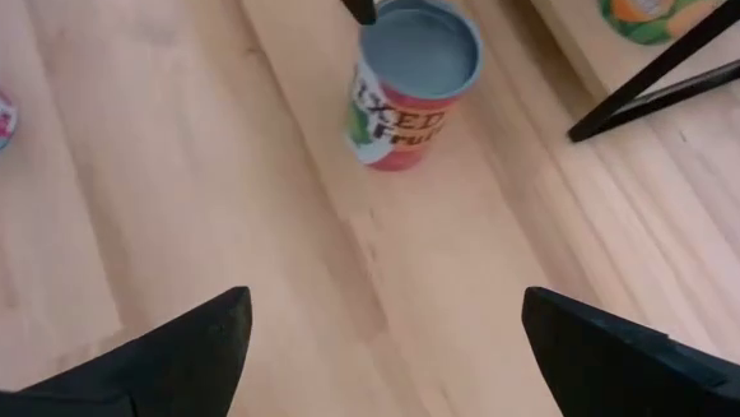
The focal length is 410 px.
- gripper to the can seen at 418,64: go left or go right?
- Right, I think.
- As the gripper's camera sees it, which way, up or down, to aim at the can seen at 418,64?
- Camera frame says up.
- how far forward must the claw go to be level with the can seen at 418,64
Use cm.
- Close to 12.6 centimeters.
